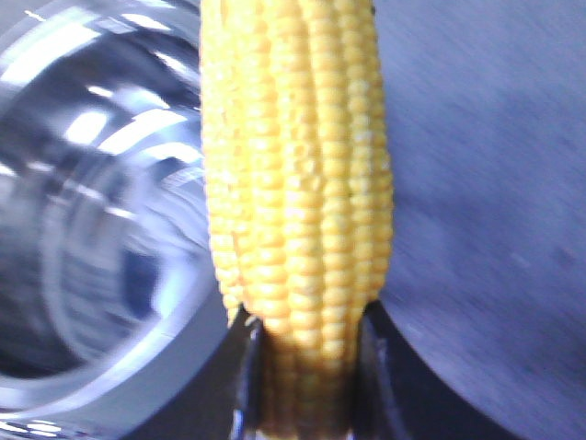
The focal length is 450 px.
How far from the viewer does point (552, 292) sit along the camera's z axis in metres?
0.249

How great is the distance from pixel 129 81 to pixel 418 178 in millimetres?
202

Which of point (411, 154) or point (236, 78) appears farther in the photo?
point (411, 154)

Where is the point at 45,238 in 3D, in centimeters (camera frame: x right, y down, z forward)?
(-17.3, 1.3, 32.0)

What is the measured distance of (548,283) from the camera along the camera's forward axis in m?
0.252

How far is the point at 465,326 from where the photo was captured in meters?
0.258

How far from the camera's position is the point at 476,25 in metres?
0.328

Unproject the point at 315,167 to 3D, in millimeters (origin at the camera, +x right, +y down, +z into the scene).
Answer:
(4, -10, 86)

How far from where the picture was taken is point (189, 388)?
77mm

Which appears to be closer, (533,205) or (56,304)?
(533,205)

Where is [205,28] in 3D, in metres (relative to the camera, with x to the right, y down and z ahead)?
(-0.019, -0.042, 0.100)

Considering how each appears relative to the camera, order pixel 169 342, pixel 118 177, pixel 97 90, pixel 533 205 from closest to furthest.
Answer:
1. pixel 169 342
2. pixel 533 205
3. pixel 97 90
4. pixel 118 177

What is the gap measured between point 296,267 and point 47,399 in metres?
0.156

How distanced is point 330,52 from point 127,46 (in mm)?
230

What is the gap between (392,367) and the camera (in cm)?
7.9

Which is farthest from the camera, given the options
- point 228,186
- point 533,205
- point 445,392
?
point 533,205

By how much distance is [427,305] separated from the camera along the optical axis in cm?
26.9

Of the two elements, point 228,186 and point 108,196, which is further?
point 108,196

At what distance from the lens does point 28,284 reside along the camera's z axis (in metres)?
0.308

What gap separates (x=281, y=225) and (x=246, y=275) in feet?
0.045

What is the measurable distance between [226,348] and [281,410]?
1.8cm

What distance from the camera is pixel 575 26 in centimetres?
30.2

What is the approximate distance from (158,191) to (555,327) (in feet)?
0.877
